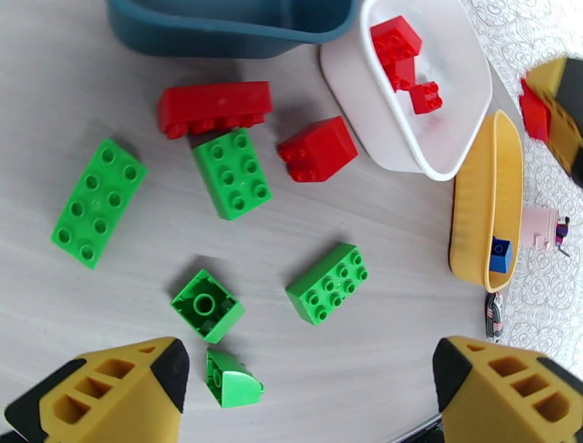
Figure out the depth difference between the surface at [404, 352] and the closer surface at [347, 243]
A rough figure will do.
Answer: 8 centimetres
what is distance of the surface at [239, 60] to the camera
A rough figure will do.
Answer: 19 centimetres
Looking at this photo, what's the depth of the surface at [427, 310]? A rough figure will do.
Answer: 35 centimetres
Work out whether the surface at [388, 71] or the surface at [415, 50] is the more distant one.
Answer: the surface at [388, 71]
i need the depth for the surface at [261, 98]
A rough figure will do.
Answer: 17 centimetres
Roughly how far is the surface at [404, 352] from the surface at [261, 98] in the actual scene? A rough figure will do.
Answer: 32 centimetres
